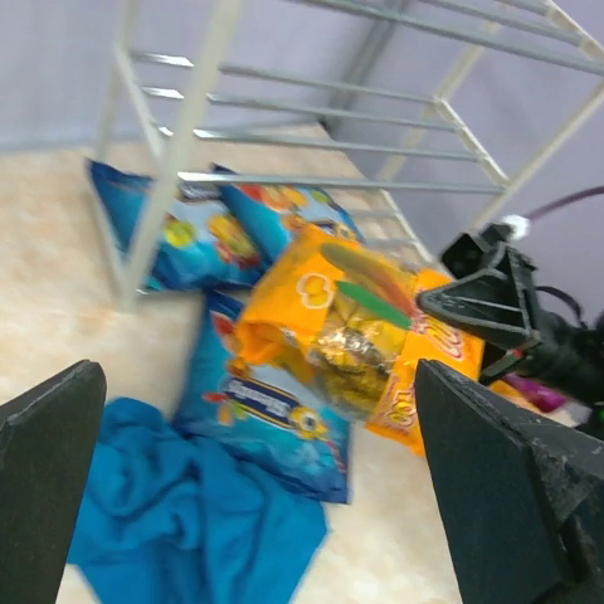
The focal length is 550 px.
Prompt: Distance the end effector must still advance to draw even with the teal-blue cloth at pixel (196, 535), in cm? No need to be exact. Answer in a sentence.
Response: Along the gripper's pointing direction, the teal-blue cloth at pixel (196, 535) lies ahead of the fingertips by 5 cm.

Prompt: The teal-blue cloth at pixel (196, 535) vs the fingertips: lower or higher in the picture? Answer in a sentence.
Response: In the picture, the teal-blue cloth at pixel (196, 535) appears lower than the fingertips.

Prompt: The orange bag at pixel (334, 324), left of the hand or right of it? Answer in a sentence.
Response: With the gripper as reference, the orange bag at pixel (334, 324) sits to the right.

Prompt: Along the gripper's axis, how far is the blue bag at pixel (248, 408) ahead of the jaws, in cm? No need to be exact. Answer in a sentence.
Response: Moving straight along its axis, the tool tip reaches the level of the blue bag at pixel (248, 408) after 17 cm.

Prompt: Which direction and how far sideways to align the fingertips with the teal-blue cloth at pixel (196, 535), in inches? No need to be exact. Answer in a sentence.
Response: The lateral shift required before the jaws line up with the teal-blue cloth at pixel (196, 535) is 2 in left.

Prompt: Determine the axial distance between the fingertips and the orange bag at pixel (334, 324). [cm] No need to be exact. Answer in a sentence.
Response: Counting only the direction the gripper points, the orange bag at pixel (334, 324) is ahead of the jaw tips by 12 cm.

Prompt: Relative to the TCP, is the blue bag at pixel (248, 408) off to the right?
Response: Nope

